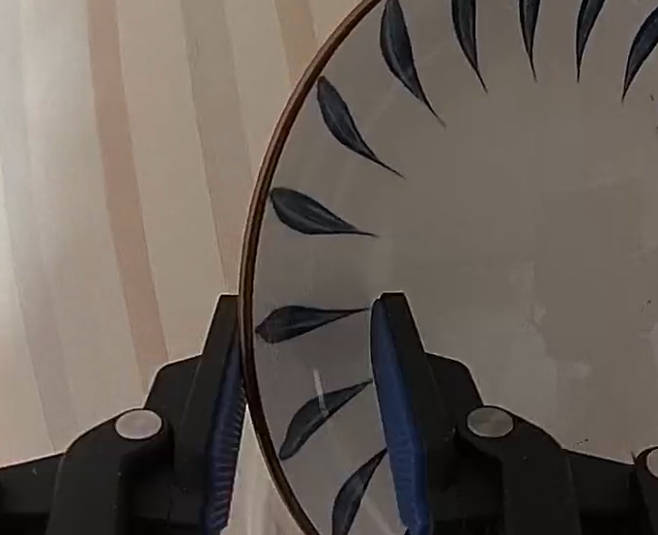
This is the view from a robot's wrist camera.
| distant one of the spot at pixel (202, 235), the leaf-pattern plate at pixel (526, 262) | The spot at pixel (202, 235) |
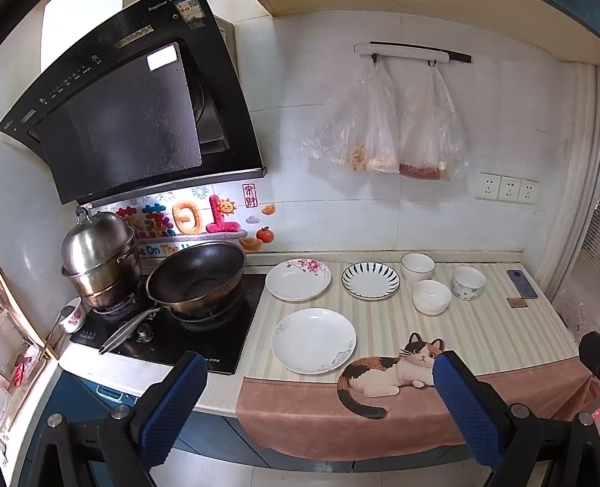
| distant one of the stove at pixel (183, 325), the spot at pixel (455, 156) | The stove at pixel (183, 325) |
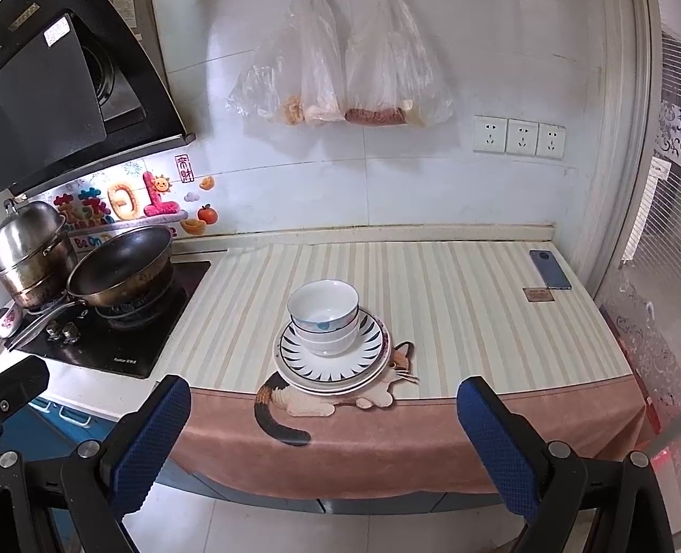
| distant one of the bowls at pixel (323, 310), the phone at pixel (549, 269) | The phone |
